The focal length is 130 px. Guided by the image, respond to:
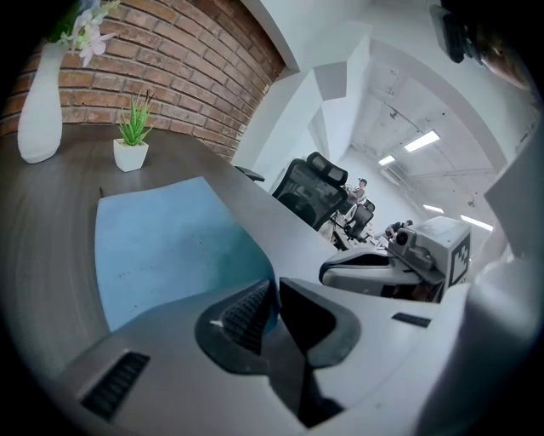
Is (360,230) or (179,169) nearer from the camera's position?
(179,169)

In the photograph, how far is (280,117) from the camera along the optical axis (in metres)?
0.679

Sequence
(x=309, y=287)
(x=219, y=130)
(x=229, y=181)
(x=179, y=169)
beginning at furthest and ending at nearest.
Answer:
(x=219, y=130)
(x=229, y=181)
(x=179, y=169)
(x=309, y=287)

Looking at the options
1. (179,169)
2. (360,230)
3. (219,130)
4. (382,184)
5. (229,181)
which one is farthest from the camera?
(382,184)

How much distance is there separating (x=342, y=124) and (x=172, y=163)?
2.733 metres

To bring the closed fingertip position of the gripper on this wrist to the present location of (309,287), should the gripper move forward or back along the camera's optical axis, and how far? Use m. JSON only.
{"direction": "back", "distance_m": 0.025}

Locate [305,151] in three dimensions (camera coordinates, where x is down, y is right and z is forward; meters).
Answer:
(-1.098, 0.524, 1.907)

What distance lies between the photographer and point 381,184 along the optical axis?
3994 millimetres

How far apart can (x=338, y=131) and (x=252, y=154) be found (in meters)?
2.068

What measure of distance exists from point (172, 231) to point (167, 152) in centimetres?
29.6

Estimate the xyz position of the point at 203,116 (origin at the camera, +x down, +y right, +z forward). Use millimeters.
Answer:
(-524, -355, 504)

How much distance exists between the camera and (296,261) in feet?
0.753

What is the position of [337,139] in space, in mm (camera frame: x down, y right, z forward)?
(-1599, 1296, 2175)

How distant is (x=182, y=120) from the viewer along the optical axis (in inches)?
17.26

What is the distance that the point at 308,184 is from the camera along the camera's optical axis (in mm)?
985

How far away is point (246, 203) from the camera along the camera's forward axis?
297mm

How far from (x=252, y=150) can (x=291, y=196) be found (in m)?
0.450

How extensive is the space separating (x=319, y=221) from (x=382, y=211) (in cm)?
478.9

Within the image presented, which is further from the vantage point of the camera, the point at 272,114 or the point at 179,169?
the point at 272,114

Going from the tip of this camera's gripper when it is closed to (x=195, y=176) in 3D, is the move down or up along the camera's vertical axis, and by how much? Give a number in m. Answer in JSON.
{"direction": "up", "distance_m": 0.151}

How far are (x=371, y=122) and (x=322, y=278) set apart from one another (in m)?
4.864

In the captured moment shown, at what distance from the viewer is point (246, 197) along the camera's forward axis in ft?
1.057

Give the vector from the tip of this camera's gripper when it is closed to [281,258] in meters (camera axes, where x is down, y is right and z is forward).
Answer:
(0.015, 0.007, 0.106)

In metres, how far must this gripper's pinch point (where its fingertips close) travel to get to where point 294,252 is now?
0.144

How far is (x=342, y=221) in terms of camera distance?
2972mm

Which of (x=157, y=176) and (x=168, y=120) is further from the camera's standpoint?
(x=168, y=120)

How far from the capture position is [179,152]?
315 mm
